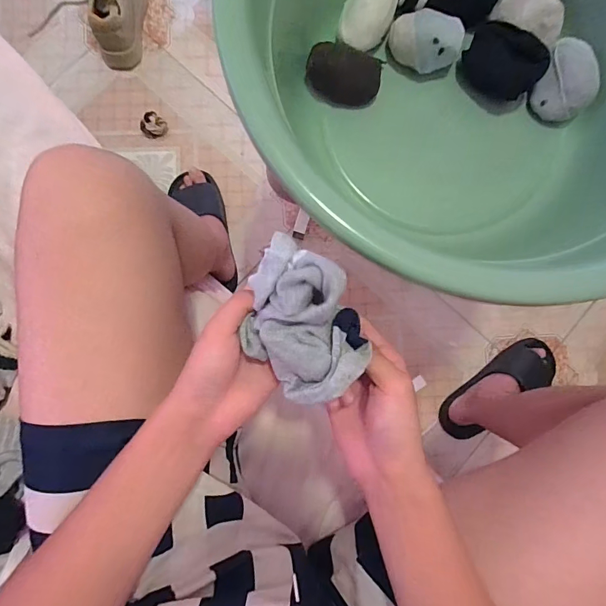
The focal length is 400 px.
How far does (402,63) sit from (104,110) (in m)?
0.682

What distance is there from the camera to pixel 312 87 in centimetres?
45.7

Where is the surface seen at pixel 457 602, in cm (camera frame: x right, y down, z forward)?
(11.5, 22.2, 29.5)

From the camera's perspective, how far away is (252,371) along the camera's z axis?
329 mm

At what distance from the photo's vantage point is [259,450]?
18.50 inches

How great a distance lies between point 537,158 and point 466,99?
4.43 inches

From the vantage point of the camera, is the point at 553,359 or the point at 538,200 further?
the point at 553,359

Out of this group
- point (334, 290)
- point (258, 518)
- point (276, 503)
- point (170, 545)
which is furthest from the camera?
point (276, 503)

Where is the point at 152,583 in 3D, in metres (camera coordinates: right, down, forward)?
(-0.125, 0.234, 0.331)

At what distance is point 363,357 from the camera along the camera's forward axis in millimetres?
300

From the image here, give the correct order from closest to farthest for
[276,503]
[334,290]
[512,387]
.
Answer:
[334,290]
[276,503]
[512,387]

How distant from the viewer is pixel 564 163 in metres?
0.476

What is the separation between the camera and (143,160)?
34.32 inches

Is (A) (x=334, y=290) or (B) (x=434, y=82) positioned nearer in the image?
(A) (x=334, y=290)

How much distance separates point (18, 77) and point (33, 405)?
0.455 m

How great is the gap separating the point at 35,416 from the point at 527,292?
0.391 metres

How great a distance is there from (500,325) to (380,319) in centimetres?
28.3

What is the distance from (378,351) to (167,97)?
84.6 centimetres

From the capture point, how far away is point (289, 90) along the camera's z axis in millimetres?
448

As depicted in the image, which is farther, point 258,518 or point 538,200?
point 538,200

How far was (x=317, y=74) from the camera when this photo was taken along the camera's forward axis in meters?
0.439

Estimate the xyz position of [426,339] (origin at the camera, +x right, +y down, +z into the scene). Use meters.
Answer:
(0.276, 0.081, 0.889)

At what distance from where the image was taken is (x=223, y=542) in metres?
0.369
